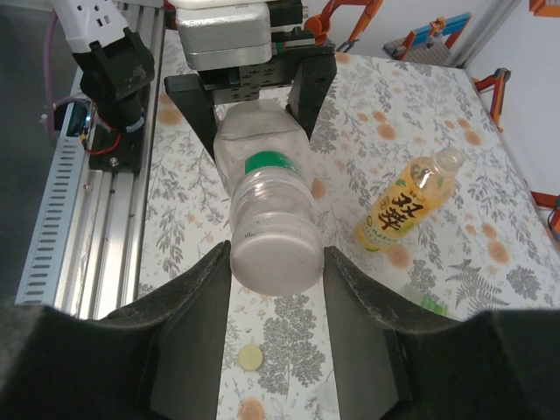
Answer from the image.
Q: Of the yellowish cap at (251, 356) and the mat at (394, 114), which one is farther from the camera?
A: The mat.
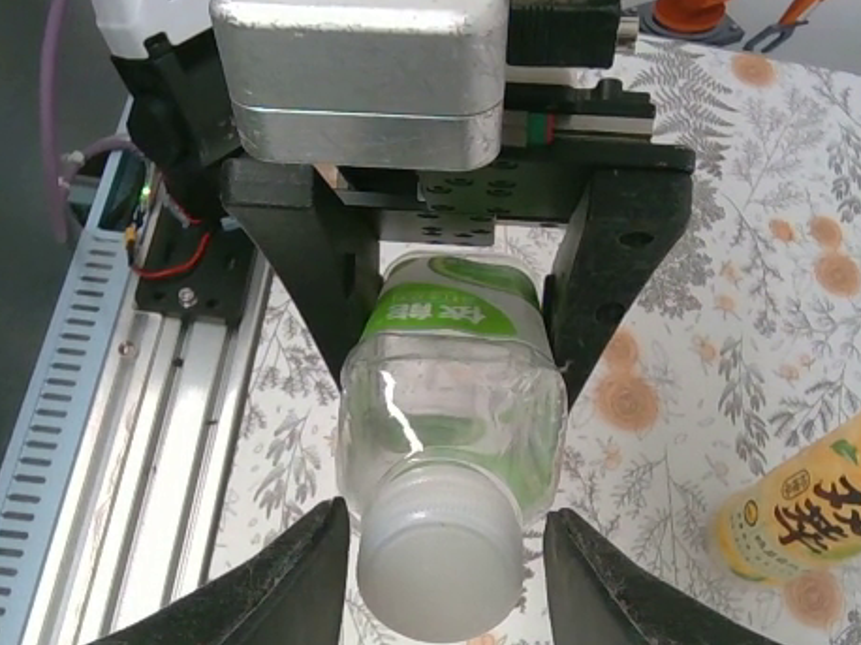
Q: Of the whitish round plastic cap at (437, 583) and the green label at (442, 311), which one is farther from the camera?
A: The green label.
